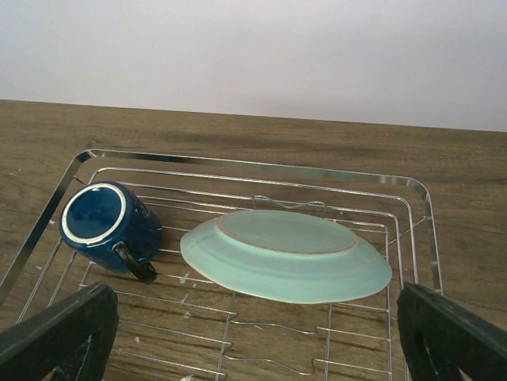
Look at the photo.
Operator: From the camera's view, does the dark blue mug at (108, 225) sit to the right or to the left of the mint-green plate at (289, 257)?
Robot: left
Operator: Is the dark blue mug at (108, 225) broader than 20cm? Write 1 for yes and 0 for no.
Robot: 0
